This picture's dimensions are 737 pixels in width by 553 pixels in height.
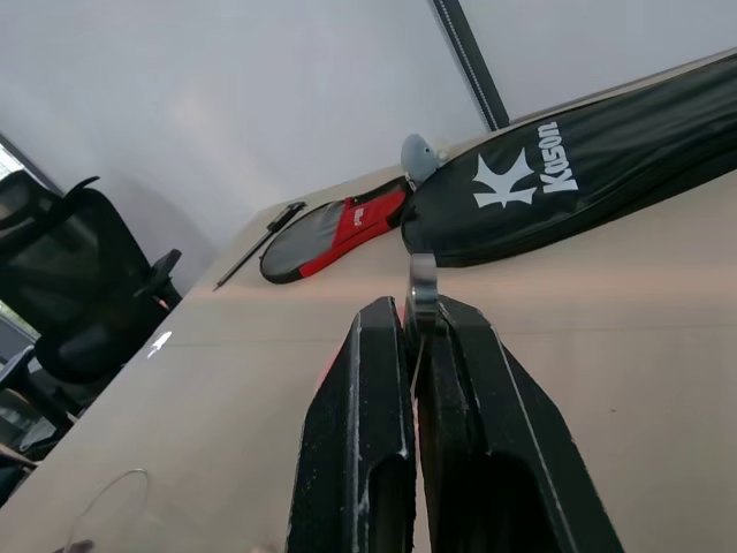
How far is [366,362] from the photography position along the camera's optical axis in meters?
0.069

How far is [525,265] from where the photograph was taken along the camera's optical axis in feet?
1.405

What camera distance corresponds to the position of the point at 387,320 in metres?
0.080

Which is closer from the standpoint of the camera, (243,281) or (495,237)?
(495,237)

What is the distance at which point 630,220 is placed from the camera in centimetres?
39.6

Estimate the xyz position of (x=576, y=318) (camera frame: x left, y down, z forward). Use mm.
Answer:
(-166, 34, 350)

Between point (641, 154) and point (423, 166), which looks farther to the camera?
point (423, 166)

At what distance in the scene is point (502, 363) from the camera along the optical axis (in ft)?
0.224

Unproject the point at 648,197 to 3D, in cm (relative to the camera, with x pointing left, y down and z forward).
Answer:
(-25.4, -6.9, 39.7)

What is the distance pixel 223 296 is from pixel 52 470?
359mm

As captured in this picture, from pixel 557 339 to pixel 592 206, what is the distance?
0.140 m

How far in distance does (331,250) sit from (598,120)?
36.7 cm

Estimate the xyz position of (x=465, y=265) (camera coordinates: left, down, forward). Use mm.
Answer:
(-108, -10, 473)

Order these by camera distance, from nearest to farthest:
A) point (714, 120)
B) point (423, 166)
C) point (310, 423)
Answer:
point (310, 423) < point (714, 120) < point (423, 166)

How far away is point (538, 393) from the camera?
0.212 ft

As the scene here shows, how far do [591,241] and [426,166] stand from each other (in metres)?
0.273

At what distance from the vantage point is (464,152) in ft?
2.003

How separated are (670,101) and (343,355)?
0.509 metres

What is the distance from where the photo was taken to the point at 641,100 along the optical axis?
1.548 ft

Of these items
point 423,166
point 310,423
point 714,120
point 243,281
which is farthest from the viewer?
point 243,281

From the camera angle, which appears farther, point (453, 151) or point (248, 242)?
point (248, 242)

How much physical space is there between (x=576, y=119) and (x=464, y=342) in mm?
536

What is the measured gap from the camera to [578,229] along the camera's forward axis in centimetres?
41.8
